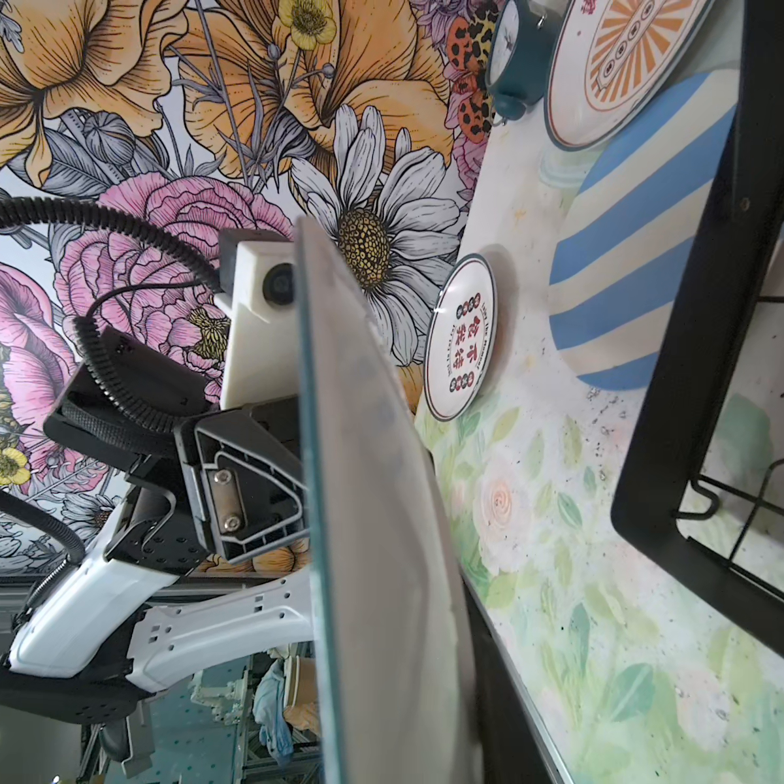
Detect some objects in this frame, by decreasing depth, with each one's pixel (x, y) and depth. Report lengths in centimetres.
teal round device: [527, 31]; 43.4 cm
orange patterned plate: [611, 57]; 37.7 cm
blue striped plate: [621, 255]; 33.8 cm

